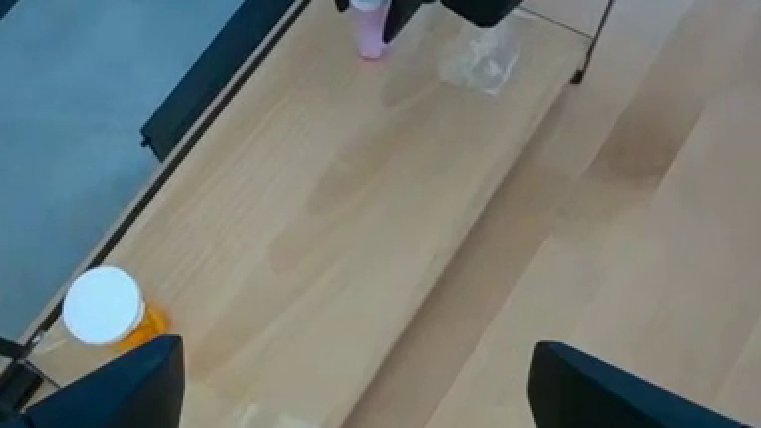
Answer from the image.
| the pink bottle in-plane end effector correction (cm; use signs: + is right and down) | +3.9, -4.2 |
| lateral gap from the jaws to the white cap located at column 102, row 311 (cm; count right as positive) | -12.3 |
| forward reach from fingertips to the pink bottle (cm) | 38.6 |
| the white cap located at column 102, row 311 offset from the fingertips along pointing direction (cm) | 23.6 |
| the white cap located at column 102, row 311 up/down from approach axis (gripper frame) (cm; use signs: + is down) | +9.5 |
